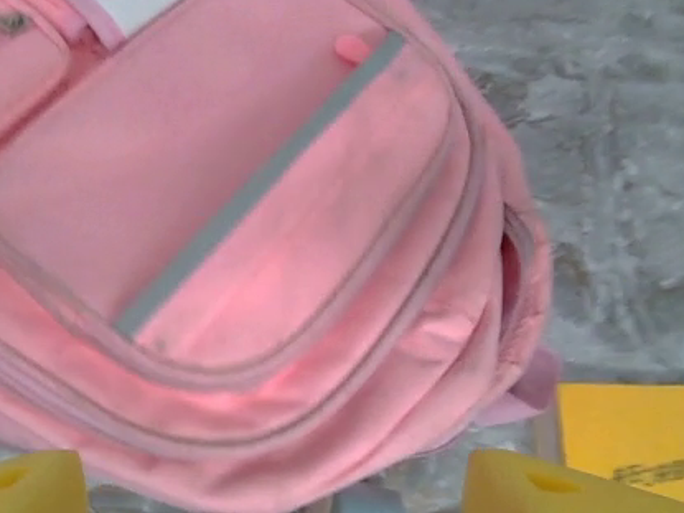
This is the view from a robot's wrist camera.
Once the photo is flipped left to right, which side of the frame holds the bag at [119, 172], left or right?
right
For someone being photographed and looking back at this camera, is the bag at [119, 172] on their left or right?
right
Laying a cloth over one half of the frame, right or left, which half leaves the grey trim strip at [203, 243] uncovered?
right
